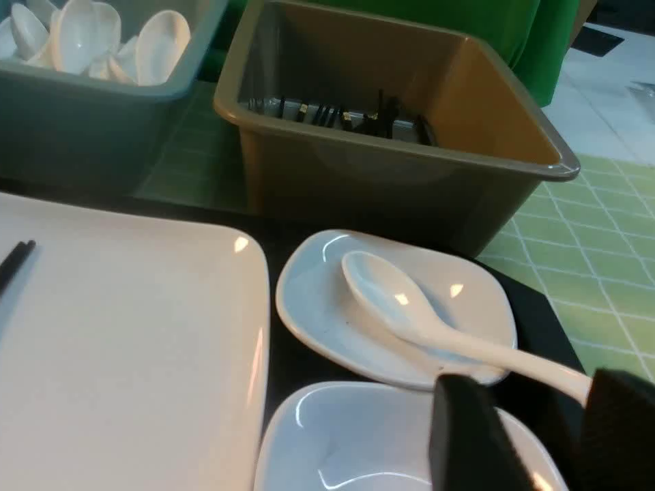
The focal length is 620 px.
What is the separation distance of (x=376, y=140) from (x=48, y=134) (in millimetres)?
205

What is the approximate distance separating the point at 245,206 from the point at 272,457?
22.8cm

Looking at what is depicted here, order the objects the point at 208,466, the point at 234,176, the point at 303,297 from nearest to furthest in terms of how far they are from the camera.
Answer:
the point at 208,466 < the point at 303,297 < the point at 234,176

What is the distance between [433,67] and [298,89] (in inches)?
5.24

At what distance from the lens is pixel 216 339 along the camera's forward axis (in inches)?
12.67

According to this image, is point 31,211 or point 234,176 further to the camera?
point 234,176

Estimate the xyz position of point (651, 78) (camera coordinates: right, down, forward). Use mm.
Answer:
(477, -247, 938)

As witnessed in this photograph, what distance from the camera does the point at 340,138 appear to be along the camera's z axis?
360 mm

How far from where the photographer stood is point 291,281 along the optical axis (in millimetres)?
338

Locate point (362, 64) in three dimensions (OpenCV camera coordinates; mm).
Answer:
(34, -176, 607)

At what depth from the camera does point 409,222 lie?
41.1 cm

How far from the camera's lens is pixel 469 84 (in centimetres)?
55.2

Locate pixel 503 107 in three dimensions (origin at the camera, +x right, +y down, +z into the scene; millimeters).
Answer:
(129, -102, 463)

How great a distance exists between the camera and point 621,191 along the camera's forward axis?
1.904 feet

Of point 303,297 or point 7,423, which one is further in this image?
point 303,297

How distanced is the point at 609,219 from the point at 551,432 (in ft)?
0.989

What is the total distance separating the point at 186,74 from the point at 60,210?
115mm

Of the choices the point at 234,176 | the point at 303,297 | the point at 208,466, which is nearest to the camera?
the point at 208,466

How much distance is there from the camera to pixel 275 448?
245 mm

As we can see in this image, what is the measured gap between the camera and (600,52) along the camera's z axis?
1.042m

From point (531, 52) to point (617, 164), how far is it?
0.142 meters

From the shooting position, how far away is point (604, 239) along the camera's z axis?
0.497 meters
